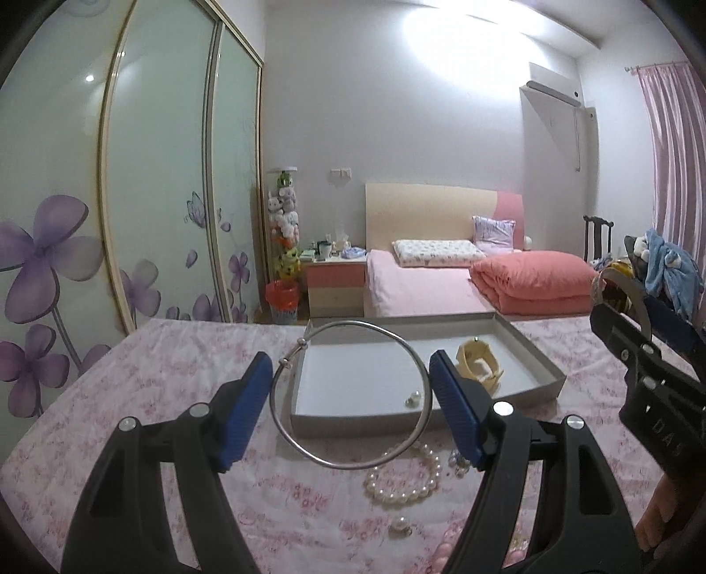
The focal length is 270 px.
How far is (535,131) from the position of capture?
1868 mm

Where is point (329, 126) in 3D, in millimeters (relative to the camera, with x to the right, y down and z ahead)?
(-187, -1332, 1945)

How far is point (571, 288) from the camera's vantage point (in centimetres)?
102.3

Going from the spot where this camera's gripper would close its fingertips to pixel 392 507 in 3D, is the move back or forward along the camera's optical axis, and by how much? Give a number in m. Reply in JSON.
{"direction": "forward", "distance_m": 0.033}

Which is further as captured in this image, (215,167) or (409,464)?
(215,167)

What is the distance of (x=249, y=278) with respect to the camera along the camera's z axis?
1950mm

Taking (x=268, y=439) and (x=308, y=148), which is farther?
(x=308, y=148)

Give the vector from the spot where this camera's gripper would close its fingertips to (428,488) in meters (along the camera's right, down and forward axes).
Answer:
(0.064, 0.135, 0.047)

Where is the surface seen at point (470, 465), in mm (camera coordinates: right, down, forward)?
(109, 165, 194)

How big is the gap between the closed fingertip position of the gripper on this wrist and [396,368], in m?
0.241

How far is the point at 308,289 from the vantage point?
6.694ft

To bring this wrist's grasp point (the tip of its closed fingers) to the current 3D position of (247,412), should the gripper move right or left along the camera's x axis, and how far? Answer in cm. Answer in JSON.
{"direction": "left", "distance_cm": 3.5}

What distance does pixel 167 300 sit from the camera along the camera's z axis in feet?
3.263

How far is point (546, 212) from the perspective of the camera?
6.932 ft

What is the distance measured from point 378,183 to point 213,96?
55.61 inches

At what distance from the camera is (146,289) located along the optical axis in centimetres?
85.0

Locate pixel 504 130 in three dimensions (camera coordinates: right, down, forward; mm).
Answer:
(1399, -1449, 1896)

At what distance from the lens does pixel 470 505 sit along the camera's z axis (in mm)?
153

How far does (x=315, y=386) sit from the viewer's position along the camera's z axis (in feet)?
1.043

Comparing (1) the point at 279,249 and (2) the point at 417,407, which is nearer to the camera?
(2) the point at 417,407

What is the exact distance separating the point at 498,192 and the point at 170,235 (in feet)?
7.947

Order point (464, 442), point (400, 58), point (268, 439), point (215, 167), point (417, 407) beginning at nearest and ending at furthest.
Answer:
point (464, 442)
point (268, 439)
point (417, 407)
point (215, 167)
point (400, 58)

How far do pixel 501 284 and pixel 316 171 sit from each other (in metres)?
1.650

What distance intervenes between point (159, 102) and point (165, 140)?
0.624 feet

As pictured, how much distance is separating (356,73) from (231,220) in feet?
5.330

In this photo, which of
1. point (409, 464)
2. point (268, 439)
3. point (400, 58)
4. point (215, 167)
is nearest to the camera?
point (409, 464)

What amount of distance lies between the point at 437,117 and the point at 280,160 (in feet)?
4.532
